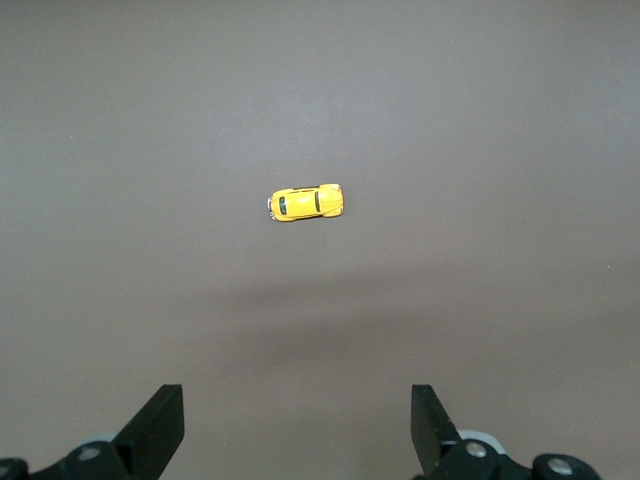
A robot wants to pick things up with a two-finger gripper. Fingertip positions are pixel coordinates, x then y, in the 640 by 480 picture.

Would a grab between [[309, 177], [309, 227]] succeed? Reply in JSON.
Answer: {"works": true}

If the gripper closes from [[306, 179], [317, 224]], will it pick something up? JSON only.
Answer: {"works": true}

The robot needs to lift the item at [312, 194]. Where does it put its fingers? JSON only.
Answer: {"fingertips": [[304, 181], [309, 223]]}

